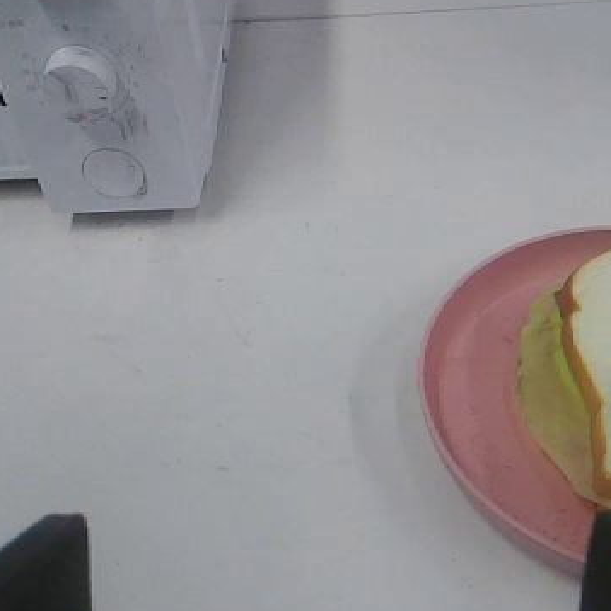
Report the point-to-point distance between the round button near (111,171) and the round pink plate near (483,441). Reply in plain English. A string stretched from the round button near (111,171) to the round pink plate near (483,441) would measure 10.4 inches.
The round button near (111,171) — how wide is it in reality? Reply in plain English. Measured across, the round button near (111,171) comes to 1.4 inches.
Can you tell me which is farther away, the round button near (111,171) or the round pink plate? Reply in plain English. Comparing the round button near (111,171) with the round pink plate, the object at greater depth is the round button.
